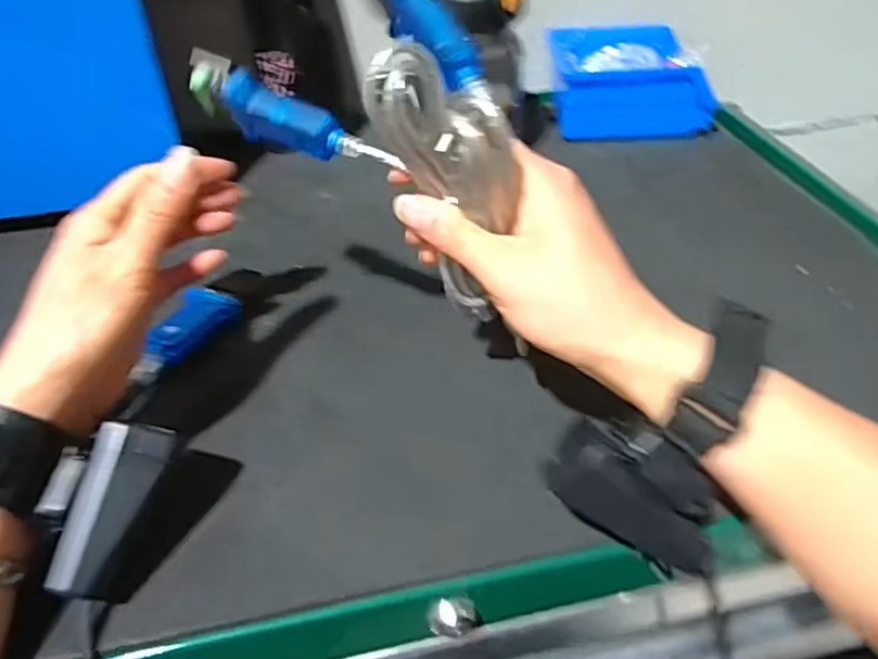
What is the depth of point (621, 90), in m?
0.59
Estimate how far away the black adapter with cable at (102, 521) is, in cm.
28.7
